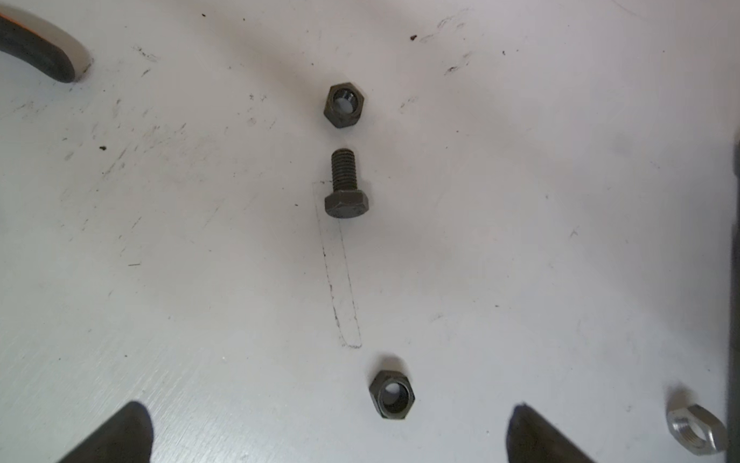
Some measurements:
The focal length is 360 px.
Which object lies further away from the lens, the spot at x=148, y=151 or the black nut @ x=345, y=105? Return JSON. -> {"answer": "black nut @ x=345, y=105"}
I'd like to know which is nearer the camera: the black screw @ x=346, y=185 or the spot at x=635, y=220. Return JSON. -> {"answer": "black screw @ x=346, y=185"}
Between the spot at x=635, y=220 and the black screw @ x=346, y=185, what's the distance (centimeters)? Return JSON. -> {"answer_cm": 20.6}
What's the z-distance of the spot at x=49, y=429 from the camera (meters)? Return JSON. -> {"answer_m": 0.155}
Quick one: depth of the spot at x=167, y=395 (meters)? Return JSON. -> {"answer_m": 0.172}
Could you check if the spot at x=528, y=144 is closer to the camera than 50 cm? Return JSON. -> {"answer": true}
